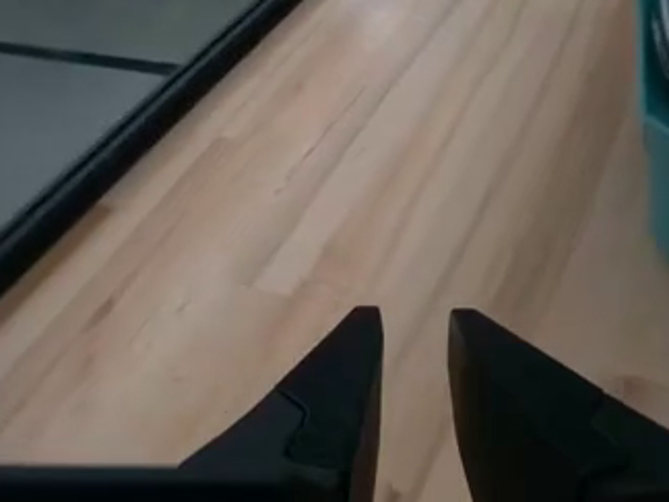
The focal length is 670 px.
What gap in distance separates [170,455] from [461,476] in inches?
4.66

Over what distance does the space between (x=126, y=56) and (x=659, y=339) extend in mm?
2458

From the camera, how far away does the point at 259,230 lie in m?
0.365

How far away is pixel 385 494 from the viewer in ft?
0.817

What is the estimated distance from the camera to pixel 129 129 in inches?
17.22

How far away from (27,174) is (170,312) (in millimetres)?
1856

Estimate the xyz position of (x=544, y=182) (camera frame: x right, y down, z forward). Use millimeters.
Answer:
(111, -36, 347)

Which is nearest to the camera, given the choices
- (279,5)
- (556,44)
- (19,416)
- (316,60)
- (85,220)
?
(19,416)

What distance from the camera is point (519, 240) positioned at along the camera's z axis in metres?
0.323

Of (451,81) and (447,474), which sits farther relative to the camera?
(451,81)

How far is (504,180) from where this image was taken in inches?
13.95

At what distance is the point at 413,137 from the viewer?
39.7 cm

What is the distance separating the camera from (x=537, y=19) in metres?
0.463

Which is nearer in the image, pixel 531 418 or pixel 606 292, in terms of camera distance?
pixel 531 418

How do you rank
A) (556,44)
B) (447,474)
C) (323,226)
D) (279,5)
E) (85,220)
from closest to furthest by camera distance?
(447,474)
(323,226)
(85,220)
(556,44)
(279,5)

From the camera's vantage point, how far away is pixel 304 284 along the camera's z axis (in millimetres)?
331

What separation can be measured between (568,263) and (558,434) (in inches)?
10.09

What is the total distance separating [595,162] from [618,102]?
0.057 meters

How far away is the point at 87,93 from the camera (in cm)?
228.0

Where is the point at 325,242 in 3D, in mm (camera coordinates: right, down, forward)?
(-4, -4, 348)

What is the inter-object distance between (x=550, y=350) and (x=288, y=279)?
0.130m

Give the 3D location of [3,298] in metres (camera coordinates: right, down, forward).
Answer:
(-0.178, 0.025, 0.368)

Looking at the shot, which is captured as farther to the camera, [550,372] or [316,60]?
[316,60]
